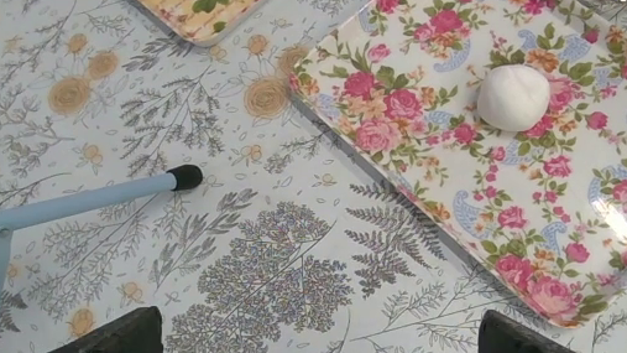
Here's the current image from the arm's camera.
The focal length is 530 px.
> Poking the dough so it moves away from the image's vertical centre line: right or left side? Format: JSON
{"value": "left"}
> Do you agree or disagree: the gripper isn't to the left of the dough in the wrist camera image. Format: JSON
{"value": "disagree"}
